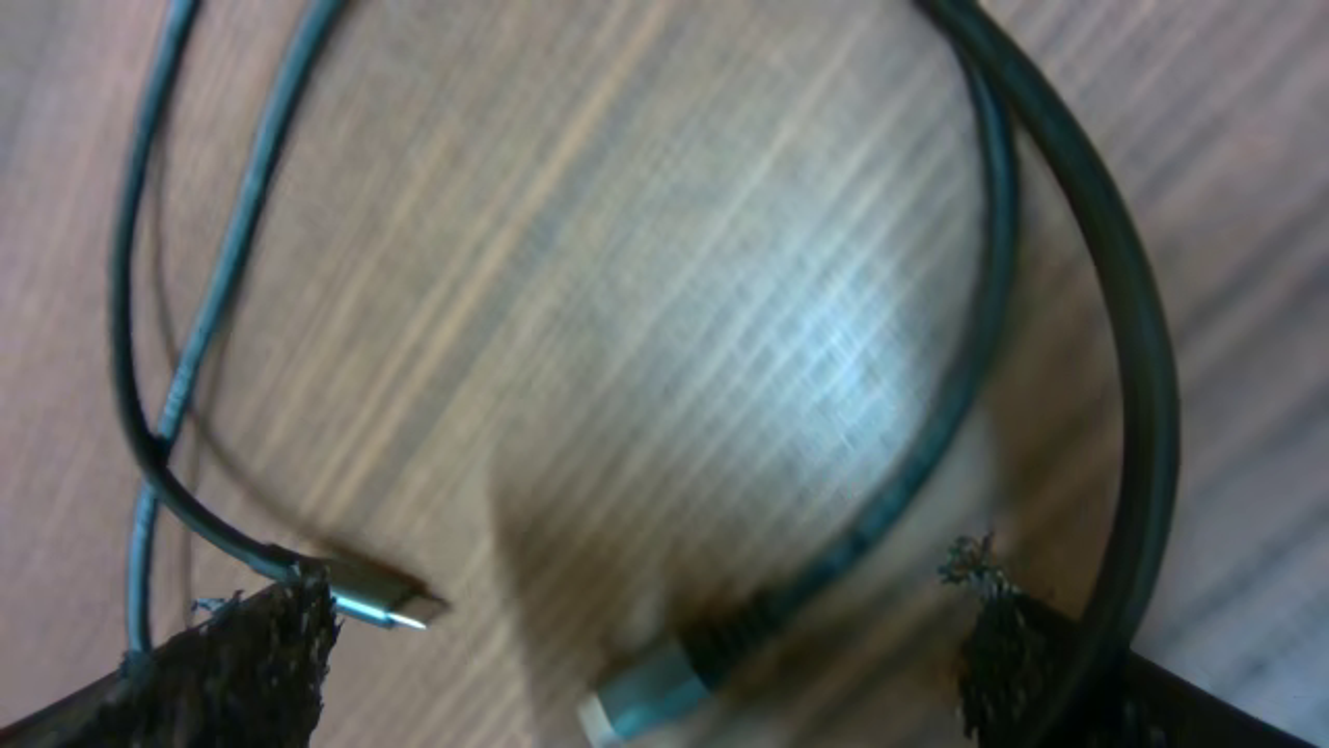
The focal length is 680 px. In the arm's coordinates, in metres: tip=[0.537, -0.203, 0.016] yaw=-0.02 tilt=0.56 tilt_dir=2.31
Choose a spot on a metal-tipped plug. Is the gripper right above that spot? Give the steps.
Metal-tipped plug: at (385, 599)
Where the gripper would land: (708, 571)
Offset right in the image ≈ -0.071 m
Offset up in the image ≈ -0.015 m
Image right, in the arm's axes = (cos(yaw), sin(yaw)) = (cos(-0.02), sin(-0.02)) = (1.000, -0.020)
Image up, in the arm's axes = (-sin(yaw), cos(yaw)) = (0.020, 1.000)
Move = offset right × image right + offset up × image up = -0.071 × (1.000, -0.020) + (-0.015) × (0.020, 1.000) = (-0.071, -0.014) m
Goal = tip + move = (0.537, -0.203) + (-0.071, -0.014) = (0.466, -0.217) m
Length of the move = √((-0.071)² + (-0.014)²) = 0.072 m
Lined up (within 0.02 m)? 0.072 ≥ 0.02, so no
